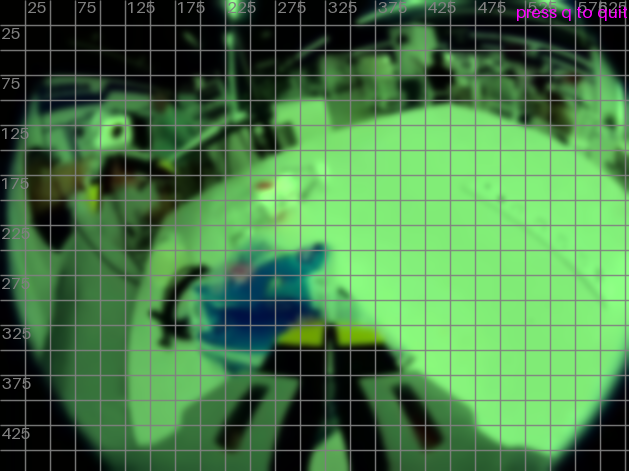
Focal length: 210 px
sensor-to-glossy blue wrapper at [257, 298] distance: 143 mm
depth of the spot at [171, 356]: 159 mm
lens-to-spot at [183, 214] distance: 447 mm
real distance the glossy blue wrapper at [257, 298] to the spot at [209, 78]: 5355 mm
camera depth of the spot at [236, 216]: 263 mm
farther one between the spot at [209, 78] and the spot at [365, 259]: The spot at [209, 78]
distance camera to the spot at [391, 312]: 158 mm
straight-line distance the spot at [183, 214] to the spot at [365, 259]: 474 mm
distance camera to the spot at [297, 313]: 129 mm
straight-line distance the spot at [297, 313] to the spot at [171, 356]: 191 mm
